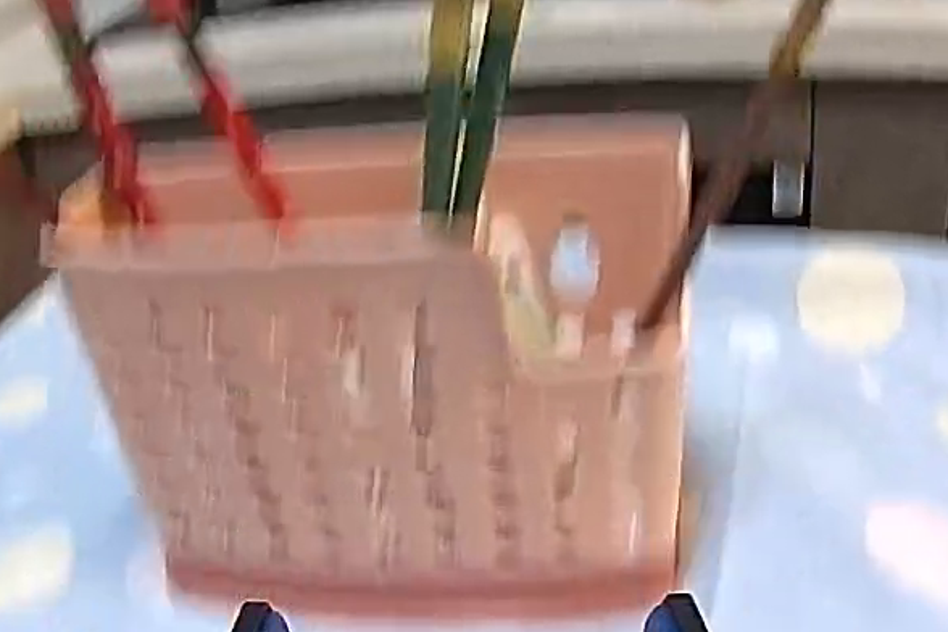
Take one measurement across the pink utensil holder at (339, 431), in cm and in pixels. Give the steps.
Actual span ≈ 17.7 cm
Opposite edges: (95, 369), (684, 369)
Span in the image = 684 − 95 = 589 px
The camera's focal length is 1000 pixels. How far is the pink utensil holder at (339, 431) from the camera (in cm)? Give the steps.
Distance from the camera = focal length × actual span ÷ span in the image = 1000 × 17.7 ÷ 589 = 30.1 cm
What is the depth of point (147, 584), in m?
0.364
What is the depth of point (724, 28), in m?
0.683
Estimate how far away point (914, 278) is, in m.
0.444
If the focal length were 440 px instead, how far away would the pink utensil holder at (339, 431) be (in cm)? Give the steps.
Distance from the camera = focal length × actual span ÷ span in the image = 440 × 17.7 ÷ 589 = 13.2 cm
